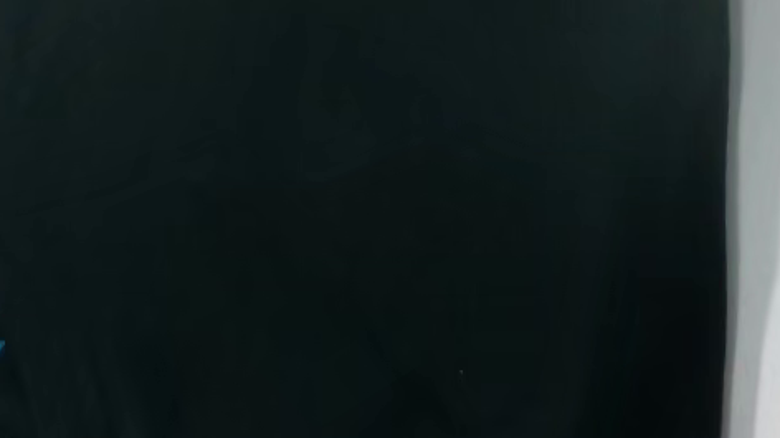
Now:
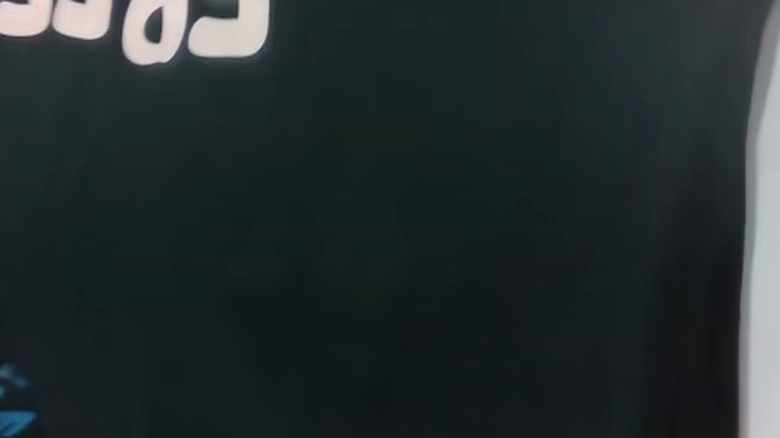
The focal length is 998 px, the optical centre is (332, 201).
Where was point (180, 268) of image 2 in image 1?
[143, 176]
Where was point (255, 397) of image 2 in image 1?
[223, 304]
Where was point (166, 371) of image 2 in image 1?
[132, 285]
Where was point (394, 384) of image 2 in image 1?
[365, 276]
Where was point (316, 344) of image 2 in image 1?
[283, 242]
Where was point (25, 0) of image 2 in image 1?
out of view
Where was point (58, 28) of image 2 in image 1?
out of view
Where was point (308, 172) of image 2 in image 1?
[269, 61]
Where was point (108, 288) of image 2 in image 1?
[71, 205]
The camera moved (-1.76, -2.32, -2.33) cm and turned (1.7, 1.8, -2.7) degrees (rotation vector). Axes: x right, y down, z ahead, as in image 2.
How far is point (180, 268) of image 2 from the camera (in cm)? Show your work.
Match in image 1: (143, 176)
Lens distortion: small
Corrected for the turn = (143, 176) rotated by (-1.7, -1.8, 2.7) degrees = (111, 196)
Shift in y = 196 - 268 = -72 px
Pixels from centre = 196 - 201 = -5 px
Depth = (focal length * move down - pixels from centre * move ahead) / shift = (998 * (-2.32) - (-5) * (-2.33)) / (-72) = (-2315.36 - 11.65) / (-72) = -2327.01 / (-72) = 32.3 cm
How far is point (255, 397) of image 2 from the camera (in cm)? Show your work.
Match in image 1: (223, 304)
Lens distortion: small
Corrected for the turn = (223, 304) rotated by (-1.7, -1.8, 2.7) degrees = (185, 328)
Shift in x = 185 - 255 = -70 px
Pixels from centre = 185 - 332 = -147 px
Depth = (focal length * move right - pixels from centre * move ahead) / shift = (998 * (-1.76) - (-147) * (-2.33)) / (-70) = (-1756.48 - 342.51) / (-70) = -2098.99 / (-70) = 30.0 cm
